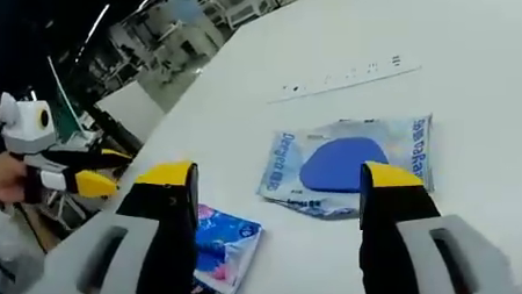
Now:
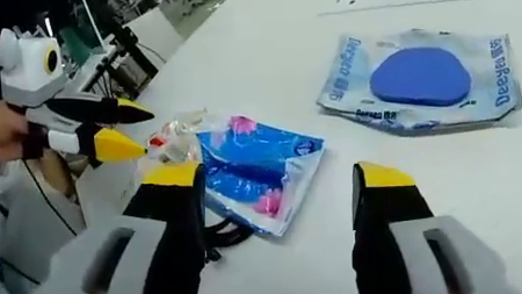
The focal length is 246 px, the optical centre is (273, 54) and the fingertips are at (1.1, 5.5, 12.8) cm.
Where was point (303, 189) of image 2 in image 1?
[246, 263]
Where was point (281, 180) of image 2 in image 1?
[225, 258]
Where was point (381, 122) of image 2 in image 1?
[306, 209]
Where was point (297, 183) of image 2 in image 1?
[239, 259]
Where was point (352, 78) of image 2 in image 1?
[285, 171]
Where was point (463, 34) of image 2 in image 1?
[388, 119]
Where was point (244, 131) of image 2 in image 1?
[202, 217]
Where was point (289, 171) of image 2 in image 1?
[229, 251]
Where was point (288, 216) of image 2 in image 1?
[234, 282]
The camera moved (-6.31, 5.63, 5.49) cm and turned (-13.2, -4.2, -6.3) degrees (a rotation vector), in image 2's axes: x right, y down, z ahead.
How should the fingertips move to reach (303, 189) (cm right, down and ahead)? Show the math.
Match in image 1: (246, 263)
Lens distortion: too large to triangulate
Depth ~ 19.3 cm
Right of the camera ~ 2.7 cm
Down from the camera ~ 11.9 cm
From the fingertips = (right, down, depth) - fingertips = (2.7, 11.9, 19.3) - (1.1, 5.5, 12.8) = (1.6, 6.4, 6.5) cm
Between the fingers? no
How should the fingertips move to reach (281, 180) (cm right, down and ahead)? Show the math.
Match in image 1: (225, 258)
Lens distortion: too large to triangulate
Depth ~ 19.1 cm
Right of the camera ~ 0.7 cm
Down from the camera ~ 10.8 cm
From the fingertips = (right, down, depth) - fingertips = (0.7, 10.8, 19.1) - (1.1, 5.5, 12.8) = (-0.4, 5.3, 6.3) cm
Between the fingers? no
